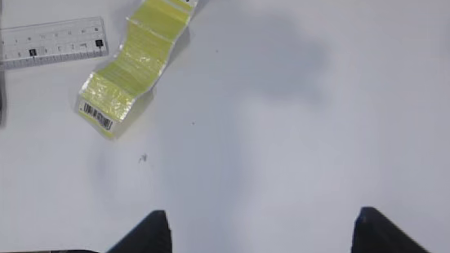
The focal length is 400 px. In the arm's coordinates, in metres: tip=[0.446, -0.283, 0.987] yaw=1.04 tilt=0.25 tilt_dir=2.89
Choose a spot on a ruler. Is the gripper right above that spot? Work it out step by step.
Ruler: at (37, 45)
Going straight down, the gripper lands at: (272, 121)
Gap right in the image ~ -0.182 m
Gap up in the image ~ 0.059 m
Image right, in the arm's axes = (cos(yaw), sin(yaw)) = (cos(1.04), sin(1.04)) = (0.506, 0.862)
Image up, in the arm's axes = (-sin(yaw), cos(yaw)) = (-0.862, 0.506)
Move = gap right * image right + gap up * image up = -0.182 * (0.506, 0.862) + 0.059 * (-0.862, 0.506) = (-0.143, -0.127) m
Goal = tip + move = (0.446, -0.283) + (-0.143, -0.127) = (0.303, -0.410) m
Distance to move = sqrt((-0.143)**2 + (-0.127)**2) = 0.191 m
Lined up (within 0.02 m)? 0.191 >= 0.02, so no
